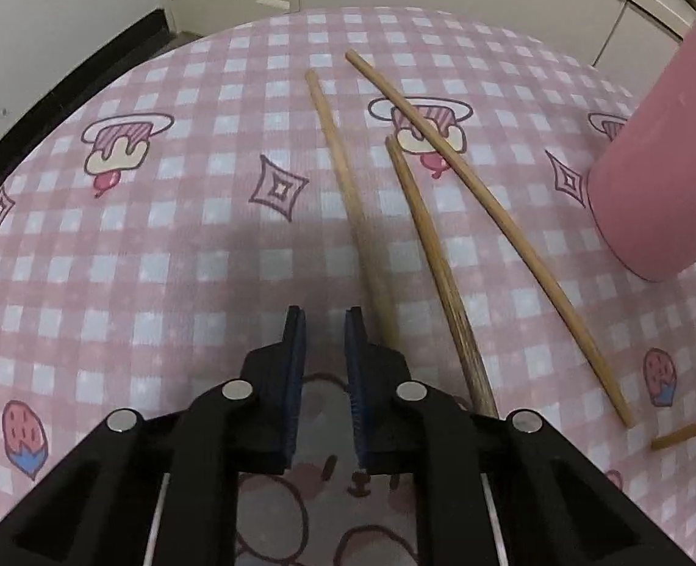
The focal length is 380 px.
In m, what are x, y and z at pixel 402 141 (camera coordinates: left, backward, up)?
(-0.026, -0.163, 0.064)

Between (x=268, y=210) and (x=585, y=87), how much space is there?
0.756 feet

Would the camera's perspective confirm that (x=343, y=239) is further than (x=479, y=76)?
No

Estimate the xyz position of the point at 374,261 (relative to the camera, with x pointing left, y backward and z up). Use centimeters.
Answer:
(-1.0, -14.0, 0.8)

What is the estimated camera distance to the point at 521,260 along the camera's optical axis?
14.5 cm

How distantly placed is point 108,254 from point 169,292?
0.111ft

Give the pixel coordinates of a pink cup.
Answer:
(682, 167)

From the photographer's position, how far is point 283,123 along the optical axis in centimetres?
16.1

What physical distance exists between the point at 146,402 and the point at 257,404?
62 mm

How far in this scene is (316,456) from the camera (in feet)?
0.375

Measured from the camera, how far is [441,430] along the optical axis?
69 mm

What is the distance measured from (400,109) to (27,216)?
19.4 cm

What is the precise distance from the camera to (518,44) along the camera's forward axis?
0.680 feet

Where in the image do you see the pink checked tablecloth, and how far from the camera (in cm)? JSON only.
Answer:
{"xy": [91, 277], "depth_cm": 12.7}

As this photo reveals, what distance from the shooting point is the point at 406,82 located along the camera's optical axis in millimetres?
178

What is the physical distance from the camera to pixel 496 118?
0.571 ft

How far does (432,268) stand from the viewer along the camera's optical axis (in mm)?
140

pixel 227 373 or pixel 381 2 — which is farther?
pixel 381 2

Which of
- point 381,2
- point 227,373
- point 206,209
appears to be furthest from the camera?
point 381,2
